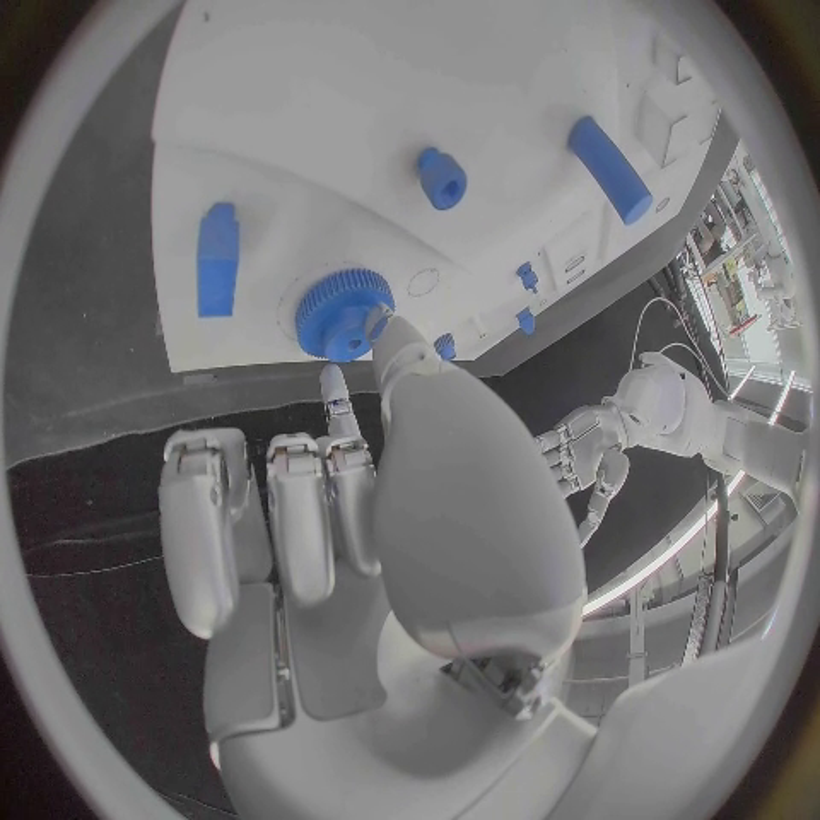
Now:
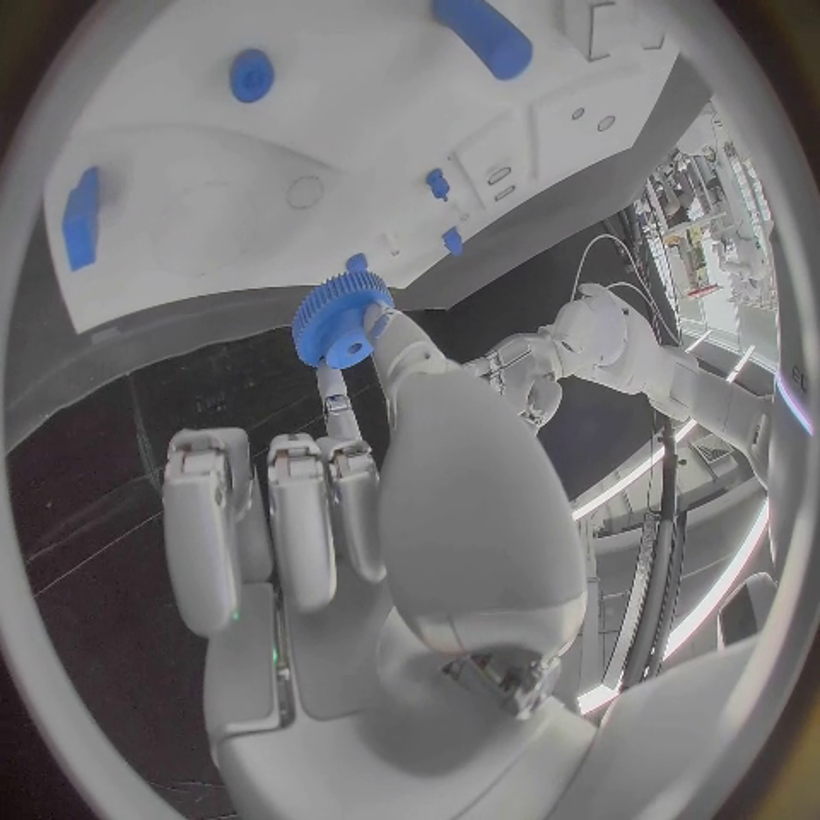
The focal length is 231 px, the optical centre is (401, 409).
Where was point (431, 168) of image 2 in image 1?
[523, 262]
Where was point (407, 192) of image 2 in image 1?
[500, 282]
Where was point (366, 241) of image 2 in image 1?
[457, 323]
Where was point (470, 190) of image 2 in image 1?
[548, 275]
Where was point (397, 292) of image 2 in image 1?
[466, 363]
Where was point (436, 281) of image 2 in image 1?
[501, 352]
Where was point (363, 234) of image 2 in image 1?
[456, 318]
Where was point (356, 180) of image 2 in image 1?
[465, 273]
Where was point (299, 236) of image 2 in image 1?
[407, 318]
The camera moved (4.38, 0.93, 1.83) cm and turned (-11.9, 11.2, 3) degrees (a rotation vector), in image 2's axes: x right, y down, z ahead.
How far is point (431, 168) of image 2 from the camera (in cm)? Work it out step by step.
In image 1: (523, 262)
Lens distortion: too large to triangulate
Depth ≈ 14.1 cm
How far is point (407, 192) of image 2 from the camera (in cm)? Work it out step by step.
In image 1: (500, 282)
Lens distortion: too large to triangulate
Depth ≈ 16.0 cm
